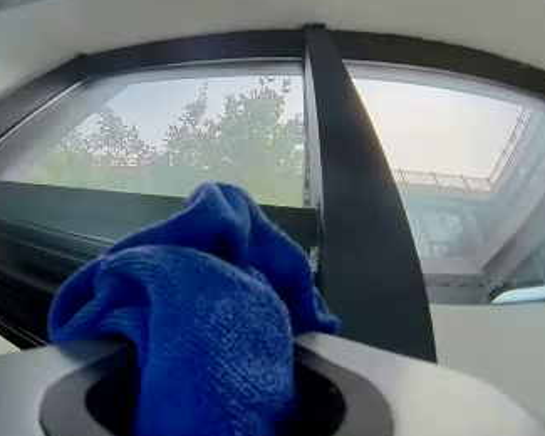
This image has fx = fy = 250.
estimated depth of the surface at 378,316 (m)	0.128
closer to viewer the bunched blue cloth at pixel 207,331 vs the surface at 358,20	bunched blue cloth at pixel 207,331
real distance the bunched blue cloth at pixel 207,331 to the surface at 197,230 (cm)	4.1
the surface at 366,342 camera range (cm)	11.9
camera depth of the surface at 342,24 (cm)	67.6
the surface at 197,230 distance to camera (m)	0.097
